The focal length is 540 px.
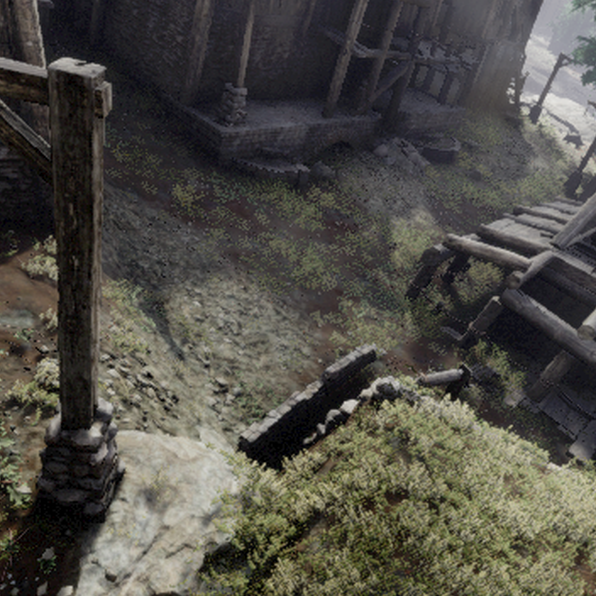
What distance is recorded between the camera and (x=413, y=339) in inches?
591

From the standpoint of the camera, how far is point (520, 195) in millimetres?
26829

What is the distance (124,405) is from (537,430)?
10481 millimetres

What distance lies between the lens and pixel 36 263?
10.0 meters

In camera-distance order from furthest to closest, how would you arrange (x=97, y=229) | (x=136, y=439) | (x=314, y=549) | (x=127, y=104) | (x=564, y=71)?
(x=564, y=71), (x=127, y=104), (x=136, y=439), (x=314, y=549), (x=97, y=229)

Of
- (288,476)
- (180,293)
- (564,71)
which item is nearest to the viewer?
(288,476)

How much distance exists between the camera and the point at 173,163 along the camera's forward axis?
673 inches

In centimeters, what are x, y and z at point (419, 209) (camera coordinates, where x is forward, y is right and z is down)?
(2163, 491, -358)

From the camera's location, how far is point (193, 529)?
6465mm

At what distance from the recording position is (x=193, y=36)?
17247 mm

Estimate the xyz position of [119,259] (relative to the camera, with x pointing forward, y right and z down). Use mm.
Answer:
(12835, -4128, -886)

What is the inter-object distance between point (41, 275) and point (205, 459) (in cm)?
478

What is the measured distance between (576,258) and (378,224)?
663cm

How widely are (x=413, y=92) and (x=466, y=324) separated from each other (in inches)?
688

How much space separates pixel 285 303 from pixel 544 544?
8.95 metres

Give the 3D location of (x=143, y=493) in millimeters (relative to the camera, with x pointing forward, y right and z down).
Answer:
(6720, -1880, 2390)

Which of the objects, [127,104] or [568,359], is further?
[127,104]

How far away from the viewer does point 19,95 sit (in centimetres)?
378

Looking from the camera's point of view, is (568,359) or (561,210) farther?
(561,210)

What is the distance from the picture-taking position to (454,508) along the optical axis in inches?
266

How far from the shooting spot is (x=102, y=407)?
19.5ft

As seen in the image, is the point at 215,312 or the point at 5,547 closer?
the point at 5,547

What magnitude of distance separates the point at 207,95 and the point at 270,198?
15.3ft
